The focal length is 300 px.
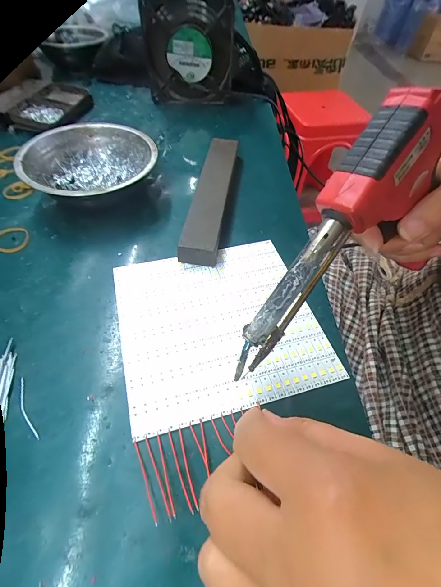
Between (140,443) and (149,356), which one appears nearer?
(140,443)

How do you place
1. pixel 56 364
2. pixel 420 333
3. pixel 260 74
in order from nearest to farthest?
pixel 56 364 → pixel 420 333 → pixel 260 74

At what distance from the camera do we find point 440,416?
226 mm

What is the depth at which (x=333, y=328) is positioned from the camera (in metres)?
0.229

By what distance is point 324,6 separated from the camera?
1.238m

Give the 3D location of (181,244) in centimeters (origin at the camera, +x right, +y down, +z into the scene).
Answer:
(-3.2, -4.0, 24.8)

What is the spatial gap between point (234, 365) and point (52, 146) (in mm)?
286

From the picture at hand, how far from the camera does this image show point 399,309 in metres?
0.298

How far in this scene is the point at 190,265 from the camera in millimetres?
259

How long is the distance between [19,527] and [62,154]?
12.54 inches

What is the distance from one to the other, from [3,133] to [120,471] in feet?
1.420

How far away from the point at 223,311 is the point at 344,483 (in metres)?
0.150

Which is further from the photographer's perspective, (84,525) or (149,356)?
(149,356)

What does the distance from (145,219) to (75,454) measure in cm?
20.6

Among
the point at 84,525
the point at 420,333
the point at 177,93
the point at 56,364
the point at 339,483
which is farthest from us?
the point at 177,93

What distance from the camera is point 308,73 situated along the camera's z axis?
121.6cm

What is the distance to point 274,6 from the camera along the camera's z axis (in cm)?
124.7

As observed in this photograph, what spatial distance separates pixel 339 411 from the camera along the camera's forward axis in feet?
0.624

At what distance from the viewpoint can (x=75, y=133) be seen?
320mm

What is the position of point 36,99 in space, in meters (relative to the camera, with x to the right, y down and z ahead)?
(-0.244, -0.257, 0.403)

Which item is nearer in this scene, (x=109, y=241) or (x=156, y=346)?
(x=156, y=346)

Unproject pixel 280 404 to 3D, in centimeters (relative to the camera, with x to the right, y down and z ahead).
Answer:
(3.8, 7.0, 19.2)
